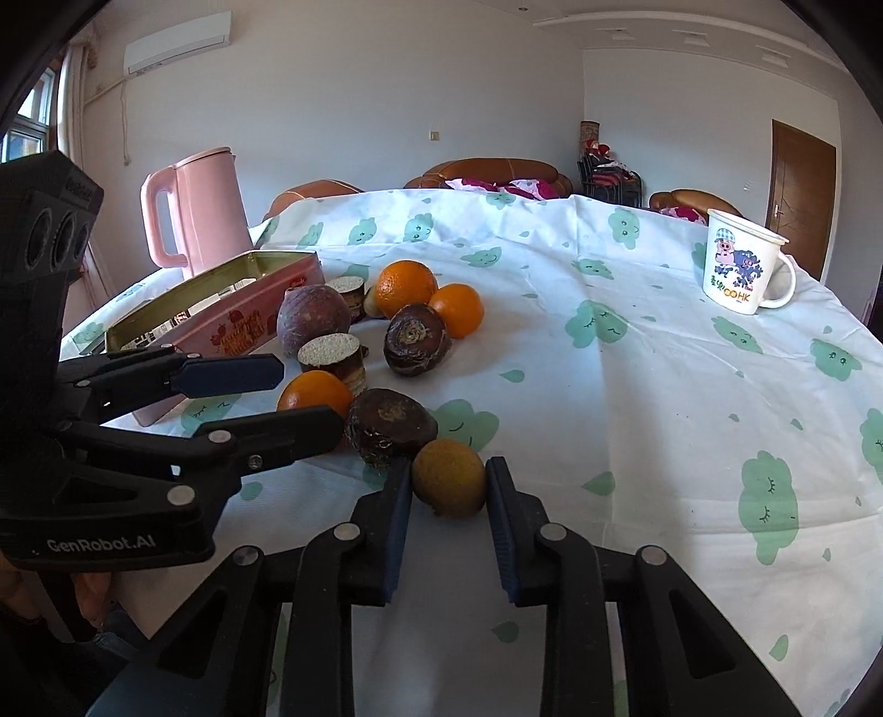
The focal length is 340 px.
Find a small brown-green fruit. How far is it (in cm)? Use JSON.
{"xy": [448, 484], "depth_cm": 10.3}
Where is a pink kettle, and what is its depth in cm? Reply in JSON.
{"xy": [193, 213], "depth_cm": 36.7}
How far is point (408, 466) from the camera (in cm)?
11.3
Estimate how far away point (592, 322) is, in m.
0.213
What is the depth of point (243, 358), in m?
0.142
